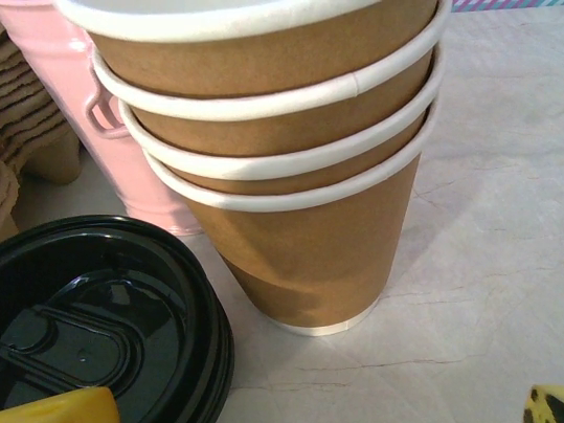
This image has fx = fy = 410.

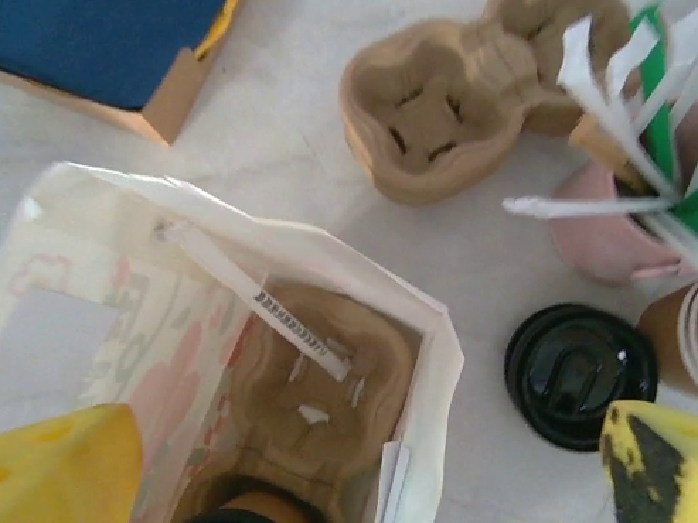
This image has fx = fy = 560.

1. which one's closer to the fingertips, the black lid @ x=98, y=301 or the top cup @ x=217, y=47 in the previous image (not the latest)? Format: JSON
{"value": "top cup"}
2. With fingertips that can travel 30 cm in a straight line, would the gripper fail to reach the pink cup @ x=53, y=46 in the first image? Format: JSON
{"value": false}
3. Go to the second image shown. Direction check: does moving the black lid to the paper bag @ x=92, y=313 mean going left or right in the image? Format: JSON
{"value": "left"}
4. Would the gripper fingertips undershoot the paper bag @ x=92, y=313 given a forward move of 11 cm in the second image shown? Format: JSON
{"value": false}
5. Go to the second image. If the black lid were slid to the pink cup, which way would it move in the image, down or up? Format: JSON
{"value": "up"}
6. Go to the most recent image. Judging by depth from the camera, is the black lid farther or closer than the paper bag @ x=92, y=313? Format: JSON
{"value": "farther"}
